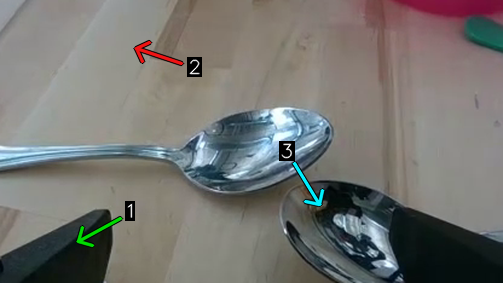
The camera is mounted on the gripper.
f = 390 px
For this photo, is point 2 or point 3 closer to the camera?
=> It looks like point 3 is nearer.
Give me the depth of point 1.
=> Point 1 sits about 8.3 centimeters away.
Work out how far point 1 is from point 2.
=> 14.9 centimeters or so.
